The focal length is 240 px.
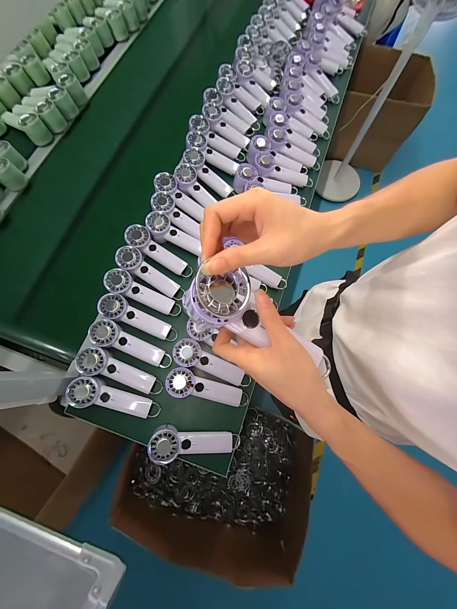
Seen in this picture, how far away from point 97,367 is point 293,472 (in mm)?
919

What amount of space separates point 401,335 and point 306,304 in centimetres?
23.3

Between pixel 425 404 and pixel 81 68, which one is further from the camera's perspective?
pixel 81 68

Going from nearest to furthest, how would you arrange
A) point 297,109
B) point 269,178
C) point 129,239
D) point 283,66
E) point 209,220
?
point 209,220
point 129,239
point 269,178
point 297,109
point 283,66

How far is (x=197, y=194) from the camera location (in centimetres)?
70.2

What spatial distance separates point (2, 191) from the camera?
717 mm

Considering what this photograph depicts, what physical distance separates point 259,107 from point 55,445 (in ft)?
5.72

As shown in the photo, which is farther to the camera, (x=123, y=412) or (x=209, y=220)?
(x=123, y=412)

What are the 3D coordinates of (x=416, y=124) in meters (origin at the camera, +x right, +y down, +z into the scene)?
(1.142, -1.097, 1.463)

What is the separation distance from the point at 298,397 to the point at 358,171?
204.0 centimetres

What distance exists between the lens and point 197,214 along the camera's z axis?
2.299 feet

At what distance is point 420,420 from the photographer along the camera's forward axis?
230 millimetres

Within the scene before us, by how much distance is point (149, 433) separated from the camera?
54.5cm

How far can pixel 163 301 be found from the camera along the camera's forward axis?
2.039 feet

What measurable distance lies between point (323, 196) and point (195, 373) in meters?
1.60

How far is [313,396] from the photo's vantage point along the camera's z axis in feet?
0.77

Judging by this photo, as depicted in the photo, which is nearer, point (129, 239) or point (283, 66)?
point (129, 239)

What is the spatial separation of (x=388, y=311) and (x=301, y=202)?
1.825 ft

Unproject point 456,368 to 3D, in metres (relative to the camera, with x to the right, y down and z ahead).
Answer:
(0.188, 0.053, 0.198)

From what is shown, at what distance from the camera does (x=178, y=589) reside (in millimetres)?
1189

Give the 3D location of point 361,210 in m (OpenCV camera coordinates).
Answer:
(0.137, -0.096, 0.248)

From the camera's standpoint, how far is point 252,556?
0.77 m

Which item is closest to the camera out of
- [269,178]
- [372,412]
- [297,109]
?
[372,412]
